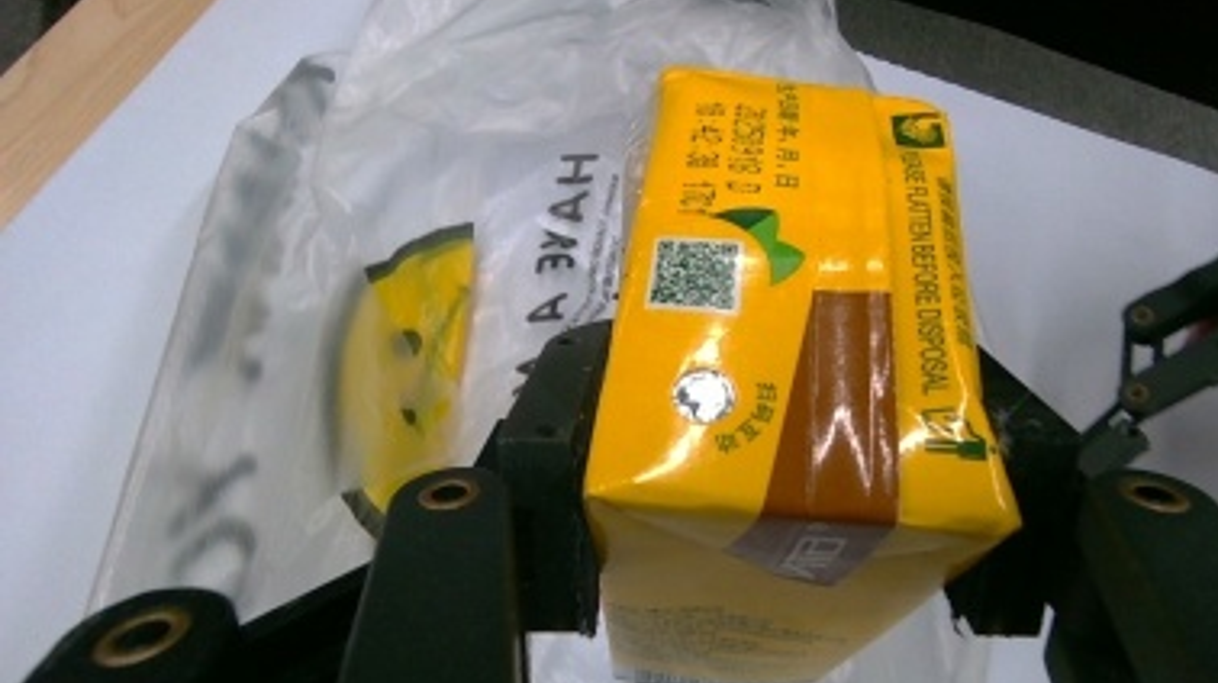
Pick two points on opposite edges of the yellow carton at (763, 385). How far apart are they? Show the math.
True span: about 4.1 cm
Opposite edges: (611, 365), (985, 415)
Span in the image = sqrt((985 - 611)^2 + (415 - 365)^2) = 377 px
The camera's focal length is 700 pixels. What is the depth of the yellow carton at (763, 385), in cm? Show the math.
Depth = focal length * true span / span in the image = 700 * 4.1 / 377 = 7.6 cm
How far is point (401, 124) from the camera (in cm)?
25.5
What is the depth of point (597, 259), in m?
0.268
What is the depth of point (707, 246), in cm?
8.3
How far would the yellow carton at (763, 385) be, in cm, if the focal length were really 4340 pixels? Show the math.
Depth = focal length * true span / span in the image = 4340 * 4.1 / 377 = 47.2 cm
